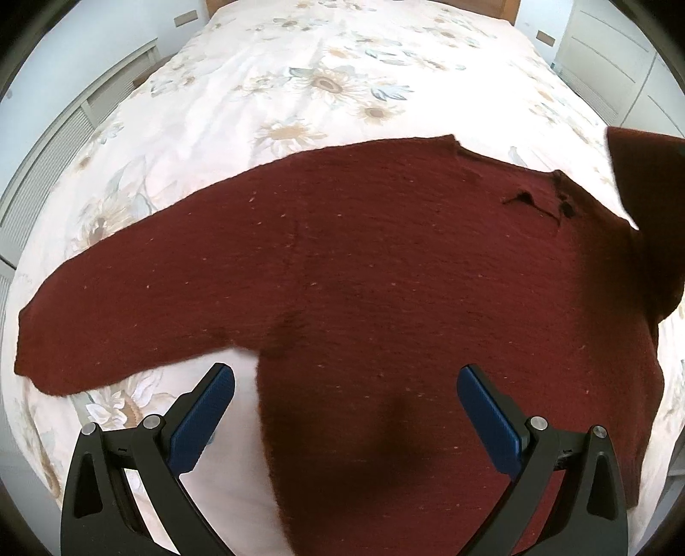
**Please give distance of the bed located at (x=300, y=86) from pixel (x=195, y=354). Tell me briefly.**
Somewhere around 15.1 inches.

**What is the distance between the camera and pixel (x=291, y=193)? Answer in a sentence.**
It's roughly 8.1 inches from the lens.

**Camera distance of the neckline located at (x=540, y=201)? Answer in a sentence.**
It's about 8.5 inches away.

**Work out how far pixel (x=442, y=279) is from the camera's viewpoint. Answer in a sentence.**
I'd say 7.1 inches.

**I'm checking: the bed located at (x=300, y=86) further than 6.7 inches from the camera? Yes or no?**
yes

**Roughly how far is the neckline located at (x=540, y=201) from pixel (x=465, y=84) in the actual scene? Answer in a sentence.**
My estimate is 12.3 inches.

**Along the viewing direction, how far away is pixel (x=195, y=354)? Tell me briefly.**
About 6.4 inches.

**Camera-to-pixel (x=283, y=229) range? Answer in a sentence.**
I'd say 7.6 inches.

